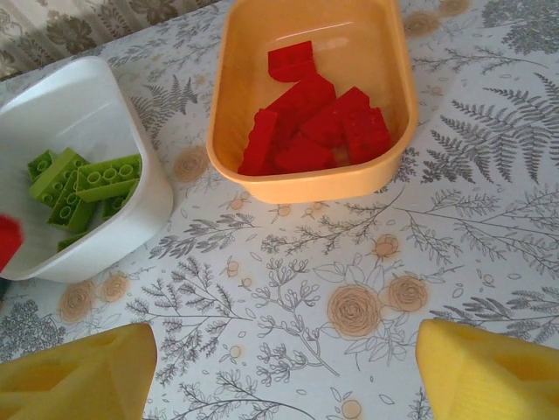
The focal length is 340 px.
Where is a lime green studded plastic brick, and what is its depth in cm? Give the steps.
Location: (47, 187)
Edges: (38, 201), (76, 153)
Apparent size = √((76 − 38)² + (201 − 153)²) = 61 px
Physical size ≈ 6.3 cm
Depth = focal length × physical size ÷ apparent size = 340 × 6.3 ÷ 61 = 35.1 cm
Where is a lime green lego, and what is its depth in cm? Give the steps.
Location: (72, 213)
Edges: (59, 195), (94, 213)
Apparent size = √((94 − 59)² + (213 − 195)²) = 39 px
Physical size ≈ 4.1 cm
Depth = focal length × physical size ÷ apparent size = 340 × 4.1 ÷ 39 = 35.7 cm
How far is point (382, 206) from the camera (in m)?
0.285
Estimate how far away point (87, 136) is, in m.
0.420
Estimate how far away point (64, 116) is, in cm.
42.0
